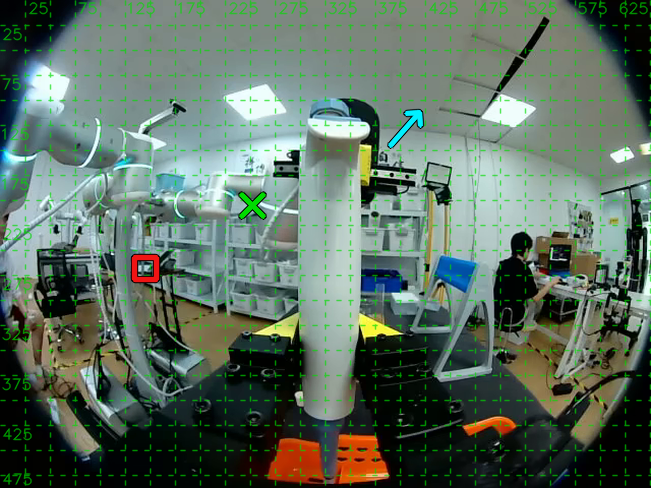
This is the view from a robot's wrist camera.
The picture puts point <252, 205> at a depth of two hundred fifty-one centimetres.
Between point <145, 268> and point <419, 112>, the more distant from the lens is point <419, 112>.
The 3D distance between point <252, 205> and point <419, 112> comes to two hundred thirty-seven centimetres.
